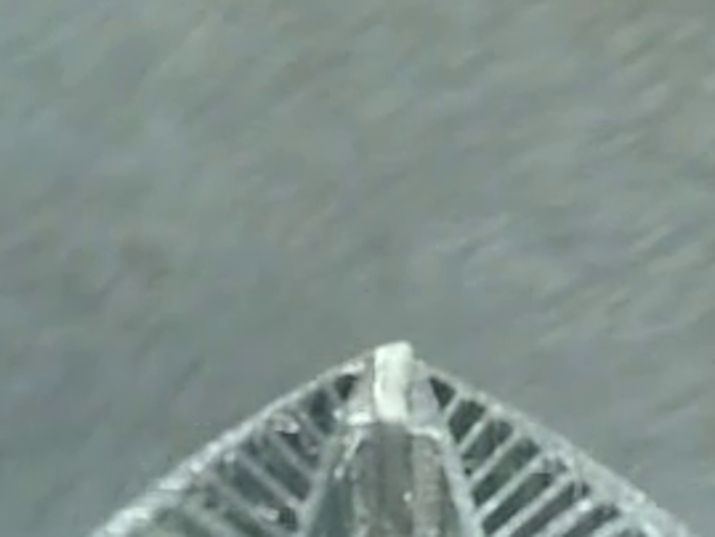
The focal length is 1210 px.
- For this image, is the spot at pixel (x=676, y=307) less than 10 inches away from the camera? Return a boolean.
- true
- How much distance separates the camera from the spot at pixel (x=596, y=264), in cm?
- From the viewpoint of this photo, the spot at pixel (x=596, y=264) is 14.3 centimetres away.
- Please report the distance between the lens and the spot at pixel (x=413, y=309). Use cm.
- The spot at pixel (x=413, y=309) is at a depth of 14.5 centimetres.
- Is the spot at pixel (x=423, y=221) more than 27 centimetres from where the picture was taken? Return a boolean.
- false
